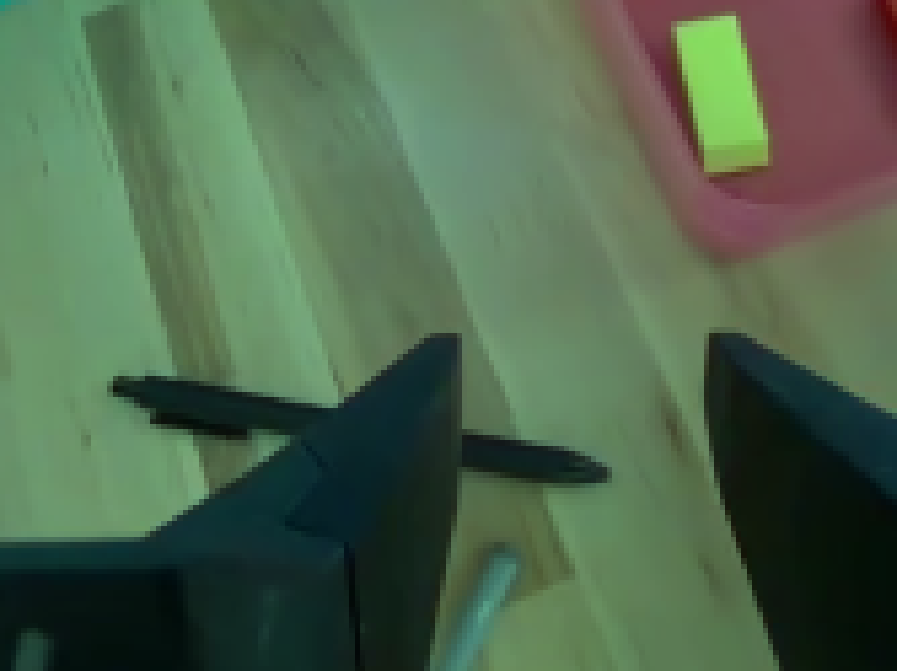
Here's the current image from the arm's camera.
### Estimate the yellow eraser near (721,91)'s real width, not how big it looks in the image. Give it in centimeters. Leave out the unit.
2.1

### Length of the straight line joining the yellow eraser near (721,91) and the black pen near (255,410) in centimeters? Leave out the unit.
16.6

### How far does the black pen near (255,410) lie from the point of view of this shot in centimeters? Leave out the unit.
23.6

